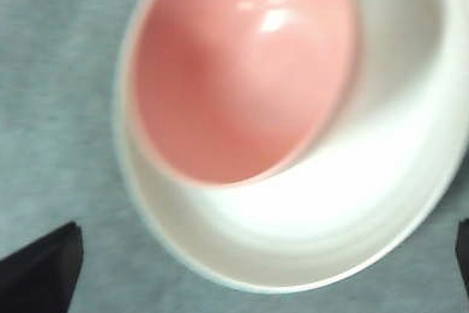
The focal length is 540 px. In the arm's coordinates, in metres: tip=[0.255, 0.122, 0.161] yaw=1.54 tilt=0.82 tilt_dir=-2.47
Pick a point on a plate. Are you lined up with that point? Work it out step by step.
Plate: at (422, 98)
Going straight down, the gripper lands at: (451, 236)
Offset right in the image: about -0.007 m
Offset up in the image: about 0.061 m
Image right, in the arm's axes = (cos(yaw), sin(yaw)) = (cos(1.54), sin(1.54)) = (0.031, 1.000)
Image up, in the arm's axes = (-sin(yaw), cos(yaw)) = (-1.000, 0.031)
Move = offset right * image right + offset up * image up = -0.007 * (0.031, 1.000) + 0.061 * (-1.000, 0.031) = (-0.061, -0.005) m
New position = tip + move = (0.255, 0.122) + (-0.061, -0.005) = (0.194, 0.117) m
Length of the move = sqrt((-0.061)^2 + (-0.005)^2) = 0.061 m
Lined up (within 0.02 m)? 0.061 >= 0.02, so no
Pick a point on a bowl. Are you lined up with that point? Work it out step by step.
Bowl: at (242, 52)
Going straight down, the gripper lands at: (451, 236)
Offset right in the image: about -0.101 m
Offset up in the image: about 0.096 m
Image right, in the arm's axes = (cos(yaw), sin(yaw)) = (cos(1.54), sin(1.54)) = (0.031, 1.000)
Image up, in the arm's axes = (-sin(yaw), cos(yaw)) = (-1.000, 0.031)
Move = offset right * image right + offset up * image up = -0.101 * (0.031, 1.000) + 0.096 * (-1.000, 0.031) = (-0.099, -0.098) m
New position = tip + move = (0.255, 0.122) + (-0.099, -0.098) = (0.156, 0.024) m
Length of the move = sqrt((-0.099)^2 + (-0.098)^2) = 0.139 m
Lined up (within 0.02 m)? 0.139 >= 0.02, so no
